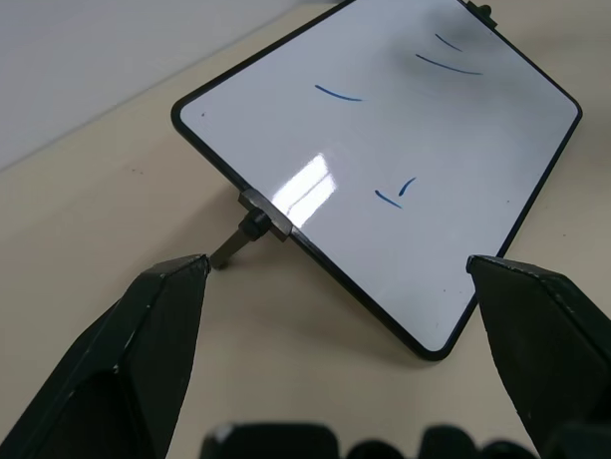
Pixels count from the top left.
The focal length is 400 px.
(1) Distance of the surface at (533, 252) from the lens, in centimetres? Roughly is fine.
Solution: about 24 centimetres
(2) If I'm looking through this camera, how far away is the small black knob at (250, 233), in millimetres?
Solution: about 199 millimetres
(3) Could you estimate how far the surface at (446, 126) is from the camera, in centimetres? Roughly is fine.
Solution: about 27 centimetres
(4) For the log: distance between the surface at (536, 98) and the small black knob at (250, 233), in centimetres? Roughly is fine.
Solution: about 28 centimetres
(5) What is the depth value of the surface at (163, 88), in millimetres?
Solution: about 576 millimetres
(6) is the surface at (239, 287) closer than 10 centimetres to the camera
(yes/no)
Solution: no
